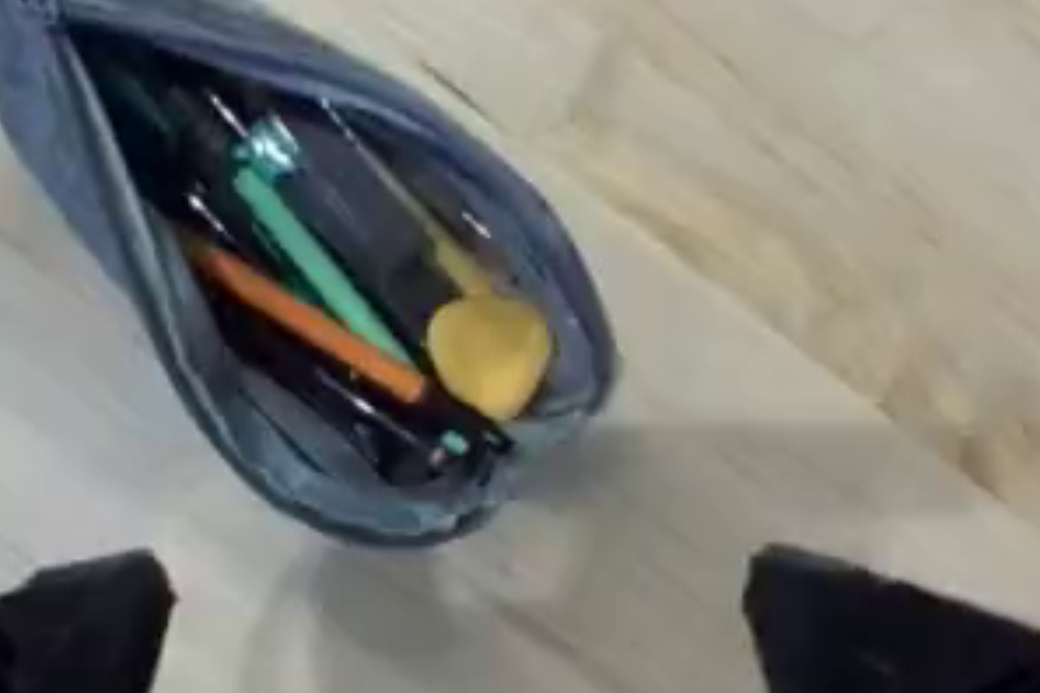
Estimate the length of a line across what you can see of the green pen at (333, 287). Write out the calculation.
Real span ~ 7.3 cm
Edges: (238, 170), (386, 352)
Span in the image = sqrt((386 - 238)**2 + (352 - 170)**2) = 235 px
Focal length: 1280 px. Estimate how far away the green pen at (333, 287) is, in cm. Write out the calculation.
Distance = focal length * real span / span in the image = 1280 * 7.3 / 235 = 39.8 cm
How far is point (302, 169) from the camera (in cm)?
40.3
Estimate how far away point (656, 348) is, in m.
0.443
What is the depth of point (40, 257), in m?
0.444
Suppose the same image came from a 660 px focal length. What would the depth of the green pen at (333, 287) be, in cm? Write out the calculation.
Distance = focal length * real span / span in the image = 660 * 7.3 / 235 = 20.5 cm
